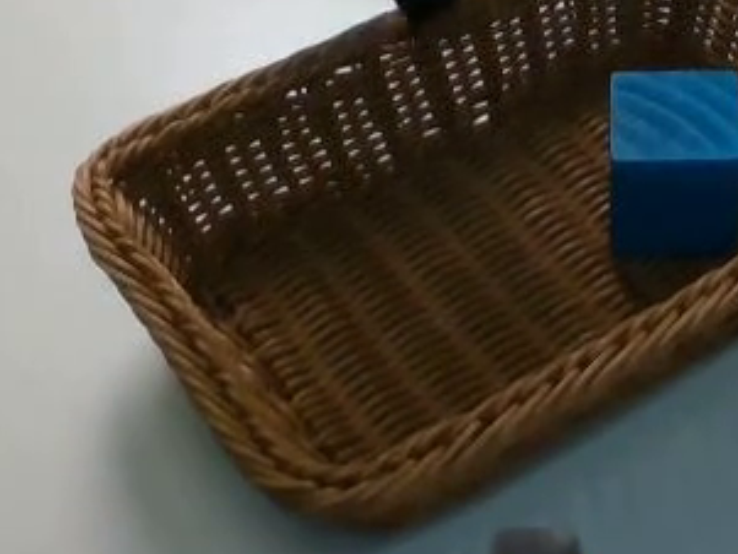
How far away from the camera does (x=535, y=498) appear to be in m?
0.516

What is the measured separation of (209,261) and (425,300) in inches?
3.42

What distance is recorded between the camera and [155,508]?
1.734ft

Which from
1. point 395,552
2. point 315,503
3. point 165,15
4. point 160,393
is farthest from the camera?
point 165,15

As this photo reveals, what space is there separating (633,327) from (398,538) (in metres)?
0.109

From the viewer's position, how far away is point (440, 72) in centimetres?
61.2

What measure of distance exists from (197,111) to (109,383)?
0.352ft

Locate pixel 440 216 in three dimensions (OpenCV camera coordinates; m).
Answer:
(0.029, -0.024, 0.602)

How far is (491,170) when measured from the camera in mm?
618

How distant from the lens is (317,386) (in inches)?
21.59

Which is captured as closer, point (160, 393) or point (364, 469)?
point (364, 469)

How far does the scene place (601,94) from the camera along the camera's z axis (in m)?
0.643

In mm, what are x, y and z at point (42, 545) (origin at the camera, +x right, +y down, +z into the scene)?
(-110, 91, 523)

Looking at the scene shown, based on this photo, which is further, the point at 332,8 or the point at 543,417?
the point at 332,8

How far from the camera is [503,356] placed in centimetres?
55.0

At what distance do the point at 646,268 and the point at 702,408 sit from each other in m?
0.064

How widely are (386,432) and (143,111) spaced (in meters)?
0.220

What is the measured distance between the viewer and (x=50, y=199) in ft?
2.099

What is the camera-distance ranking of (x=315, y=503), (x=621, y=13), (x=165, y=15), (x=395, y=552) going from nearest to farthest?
(x=315, y=503), (x=395, y=552), (x=621, y=13), (x=165, y=15)

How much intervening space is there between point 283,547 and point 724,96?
0.231 m

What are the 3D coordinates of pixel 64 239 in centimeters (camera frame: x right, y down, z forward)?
(-12.4, -1.6, 62.3)

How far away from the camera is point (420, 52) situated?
1.979 feet
